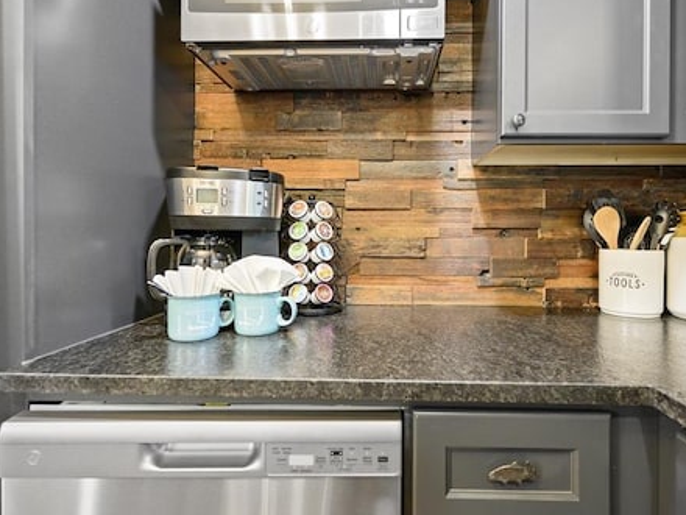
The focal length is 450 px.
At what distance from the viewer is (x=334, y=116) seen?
140cm

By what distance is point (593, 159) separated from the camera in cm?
122

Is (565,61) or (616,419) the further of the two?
(565,61)

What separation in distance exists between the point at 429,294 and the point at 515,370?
25.9 inches

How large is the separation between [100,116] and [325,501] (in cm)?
89

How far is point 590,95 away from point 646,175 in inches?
19.1

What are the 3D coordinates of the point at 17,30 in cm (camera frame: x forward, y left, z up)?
(81, 56, 39)

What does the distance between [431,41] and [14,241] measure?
0.92 m

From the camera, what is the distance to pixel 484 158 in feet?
4.06

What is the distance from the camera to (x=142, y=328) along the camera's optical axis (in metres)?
1.08

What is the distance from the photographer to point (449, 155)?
137cm

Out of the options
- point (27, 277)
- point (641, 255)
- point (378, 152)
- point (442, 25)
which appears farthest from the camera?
point (378, 152)

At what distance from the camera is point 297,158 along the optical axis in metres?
1.41

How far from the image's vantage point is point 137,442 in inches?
28.8

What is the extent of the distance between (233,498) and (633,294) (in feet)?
3.56

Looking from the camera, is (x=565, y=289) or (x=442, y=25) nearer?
(x=442, y=25)

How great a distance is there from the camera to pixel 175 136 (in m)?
1.32

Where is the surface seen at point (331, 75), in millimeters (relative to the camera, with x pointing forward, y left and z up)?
(1242, 29, 502)

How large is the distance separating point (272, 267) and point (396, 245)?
539 mm

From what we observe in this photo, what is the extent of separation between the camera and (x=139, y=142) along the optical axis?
1152 millimetres

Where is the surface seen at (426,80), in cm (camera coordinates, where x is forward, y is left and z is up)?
(125, -24, 50)

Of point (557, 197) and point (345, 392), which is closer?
point (345, 392)

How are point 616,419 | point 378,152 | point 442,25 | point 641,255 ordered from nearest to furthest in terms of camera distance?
1. point 616,419
2. point 442,25
3. point 641,255
4. point 378,152
